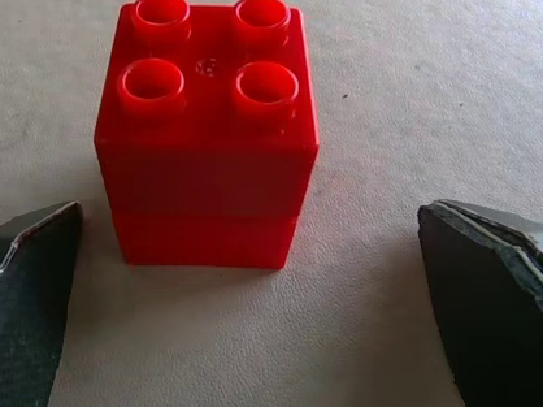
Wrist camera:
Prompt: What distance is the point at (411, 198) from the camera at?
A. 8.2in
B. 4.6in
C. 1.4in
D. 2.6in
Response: B.

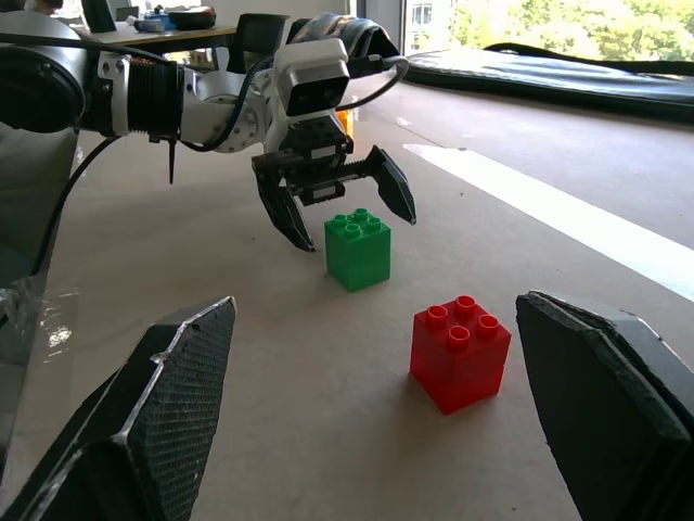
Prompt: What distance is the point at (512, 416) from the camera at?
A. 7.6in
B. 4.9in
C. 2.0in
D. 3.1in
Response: A.

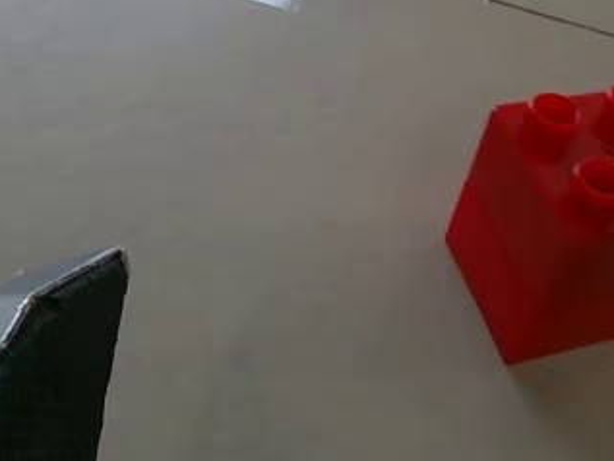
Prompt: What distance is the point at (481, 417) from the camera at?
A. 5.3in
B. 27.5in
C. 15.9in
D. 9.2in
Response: A.

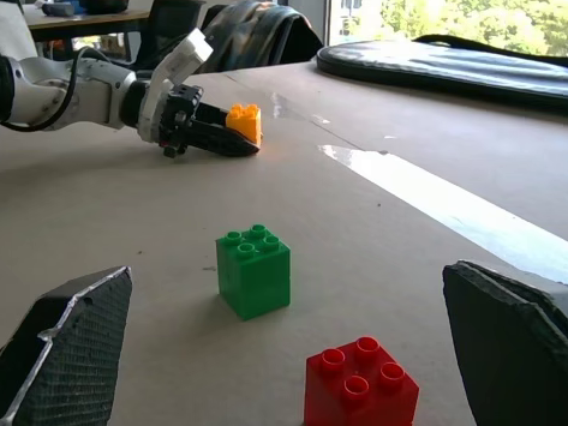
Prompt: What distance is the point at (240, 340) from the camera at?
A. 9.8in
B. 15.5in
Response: A.

